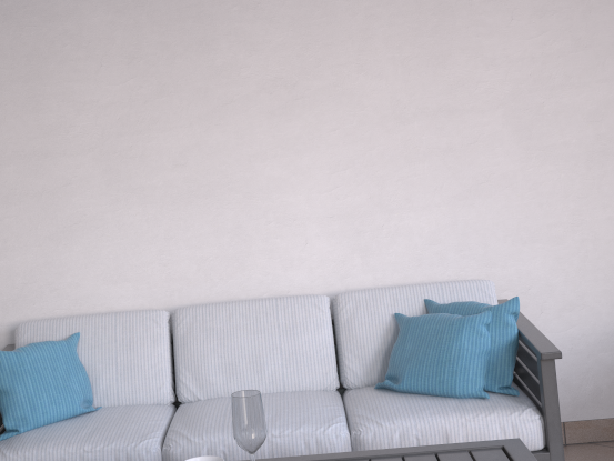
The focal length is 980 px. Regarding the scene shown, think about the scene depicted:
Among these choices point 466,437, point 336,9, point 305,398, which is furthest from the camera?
point 336,9

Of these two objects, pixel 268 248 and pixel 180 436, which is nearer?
pixel 180 436

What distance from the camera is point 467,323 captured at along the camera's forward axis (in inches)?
149

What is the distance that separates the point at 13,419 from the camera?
146 inches

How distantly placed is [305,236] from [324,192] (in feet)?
0.67

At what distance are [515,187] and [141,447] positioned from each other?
75.2 inches

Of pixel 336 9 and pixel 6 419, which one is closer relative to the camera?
pixel 6 419

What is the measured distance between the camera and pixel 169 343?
4.09 meters

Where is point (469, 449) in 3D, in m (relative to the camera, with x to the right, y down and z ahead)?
(0.46, 0.62, 2.92)

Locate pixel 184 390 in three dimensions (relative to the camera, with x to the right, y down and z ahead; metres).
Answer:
(-0.50, 0.65, 4.02)

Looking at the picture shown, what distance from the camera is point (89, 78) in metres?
4.20

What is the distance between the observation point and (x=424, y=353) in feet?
12.4

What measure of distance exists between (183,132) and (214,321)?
32.6 inches

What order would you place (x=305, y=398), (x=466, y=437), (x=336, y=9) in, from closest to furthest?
(x=466, y=437), (x=305, y=398), (x=336, y=9)

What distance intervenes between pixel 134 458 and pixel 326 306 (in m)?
1.04

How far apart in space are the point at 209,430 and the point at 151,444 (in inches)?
8.4

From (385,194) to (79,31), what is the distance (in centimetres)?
151

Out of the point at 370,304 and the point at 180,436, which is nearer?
the point at 180,436

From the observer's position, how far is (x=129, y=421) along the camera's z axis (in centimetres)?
374

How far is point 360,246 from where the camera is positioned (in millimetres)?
4287

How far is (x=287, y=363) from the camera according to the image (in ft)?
13.2

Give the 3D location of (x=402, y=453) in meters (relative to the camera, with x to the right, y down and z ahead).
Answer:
(0.27, 0.64, 2.92)

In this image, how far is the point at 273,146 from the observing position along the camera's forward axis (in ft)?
13.9
